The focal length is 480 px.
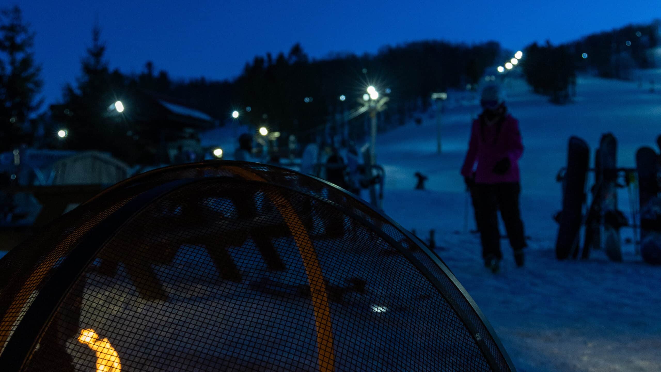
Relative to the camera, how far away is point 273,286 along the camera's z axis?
159 cm

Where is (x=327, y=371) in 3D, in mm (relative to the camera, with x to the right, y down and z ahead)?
(-10, 599, 1560)

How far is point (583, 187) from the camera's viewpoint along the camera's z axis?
6180 mm

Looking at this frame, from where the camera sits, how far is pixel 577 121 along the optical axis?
4684 centimetres

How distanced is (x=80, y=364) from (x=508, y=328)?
2.92m

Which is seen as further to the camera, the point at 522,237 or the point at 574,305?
the point at 522,237

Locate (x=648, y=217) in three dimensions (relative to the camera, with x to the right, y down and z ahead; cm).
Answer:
(383, 38, 582)

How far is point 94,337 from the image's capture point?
4.54 ft

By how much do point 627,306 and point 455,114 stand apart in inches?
2492

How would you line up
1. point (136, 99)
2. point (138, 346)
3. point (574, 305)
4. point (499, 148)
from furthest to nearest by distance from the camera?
1. point (136, 99)
2. point (499, 148)
3. point (574, 305)
4. point (138, 346)

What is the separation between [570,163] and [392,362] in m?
5.70

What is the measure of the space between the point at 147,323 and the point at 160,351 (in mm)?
108

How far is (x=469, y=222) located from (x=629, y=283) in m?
6.26

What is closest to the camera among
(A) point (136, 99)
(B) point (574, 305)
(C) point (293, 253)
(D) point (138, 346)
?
(D) point (138, 346)

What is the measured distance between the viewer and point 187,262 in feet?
4.93

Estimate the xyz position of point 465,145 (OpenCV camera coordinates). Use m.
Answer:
(11.18, -3.31, 39.97)

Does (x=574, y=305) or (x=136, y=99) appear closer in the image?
(x=574, y=305)

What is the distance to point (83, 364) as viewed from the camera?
52.6 inches

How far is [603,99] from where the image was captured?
6444 centimetres

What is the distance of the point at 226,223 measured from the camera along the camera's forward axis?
1.57 metres

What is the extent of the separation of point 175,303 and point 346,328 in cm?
57

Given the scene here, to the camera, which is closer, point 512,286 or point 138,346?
point 138,346

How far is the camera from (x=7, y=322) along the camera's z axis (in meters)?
1.27
